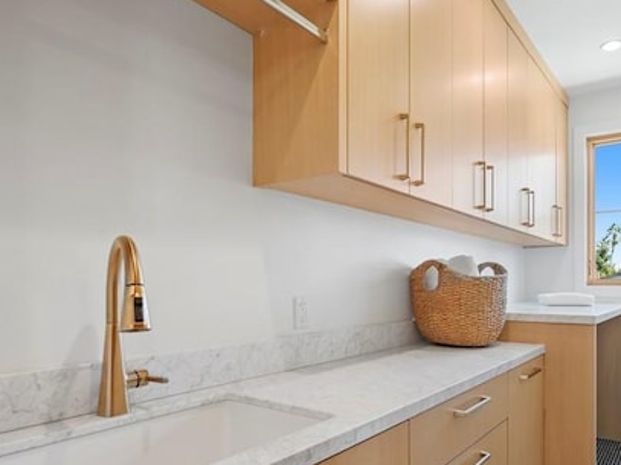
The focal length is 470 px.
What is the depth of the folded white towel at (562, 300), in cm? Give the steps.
Edges: (537, 299), (595, 299)
True size ~ 33.5 cm
Size in the image = 595 - 537 = 58 px
Distance from the camera = focal length * true size / size in the image = 470 * 33.5 / 58 = 271.5 cm
